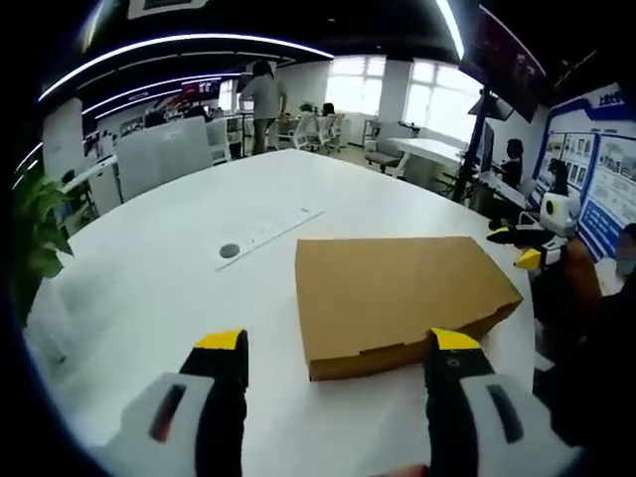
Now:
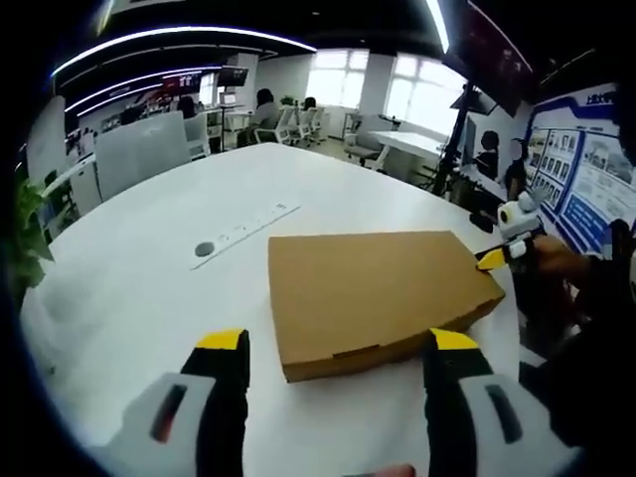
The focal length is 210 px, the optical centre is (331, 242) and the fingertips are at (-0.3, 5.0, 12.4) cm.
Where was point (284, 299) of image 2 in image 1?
[310, 300]
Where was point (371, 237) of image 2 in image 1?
[396, 241]
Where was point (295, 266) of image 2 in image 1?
[324, 268]
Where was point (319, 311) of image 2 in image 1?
[346, 311]
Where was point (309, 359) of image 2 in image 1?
[335, 356]
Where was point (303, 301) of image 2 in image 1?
[331, 301]
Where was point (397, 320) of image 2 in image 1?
[420, 321]
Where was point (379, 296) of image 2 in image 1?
[403, 298]
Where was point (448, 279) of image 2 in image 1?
[469, 283]
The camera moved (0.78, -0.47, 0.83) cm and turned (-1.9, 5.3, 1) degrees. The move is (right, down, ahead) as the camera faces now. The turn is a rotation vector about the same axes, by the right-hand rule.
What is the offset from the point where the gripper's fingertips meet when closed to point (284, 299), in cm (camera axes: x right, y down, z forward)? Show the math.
In image 1: (310, 300)
Lens distortion: small
Without the rotation = (310, 300) rotated by (1.9, -5.3, -1) degrees = (291, 294)
Shift in x = 291 - 284 = 7 px, too small to triangulate
Depth: about 18.3 cm
Right of the camera: about -4.3 cm
Down from the camera: about 5.3 cm
From the fingertips = (right, down, depth) - fingertips = (-4.3, 5.3, 18.3) - (-0.3, 5.0, 12.4) = (-4.0, 0.3, 5.9) cm
Would closing now pinch that exact spot? no
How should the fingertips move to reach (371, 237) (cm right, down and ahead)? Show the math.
In image 1: (396, 241)
Lens distortion: small
Without the rotation = (396, 241) rotated by (1.9, -5.3, -1) degrees = (375, 233)
Shift in x = 375 - 371 = 4 px, too small to triangulate
Depth: about 27.8 cm
Right of the camera = (x - centre x) * depth / focal length = (371 - 331) * 27.8 / 210 = 5.3 cm
Down from the camera = (y - centre y) * depth / focal length = (237 - 242) * 27.8 / 210 = -0.7 cm
From the fingertips = (right, down, depth) - fingertips = (5.3, -0.7, 27.8) - (-0.3, 5.0, 12.4) = (5.6, -5.7, 15.4) cm
Would closing now pinch that exact spot? no
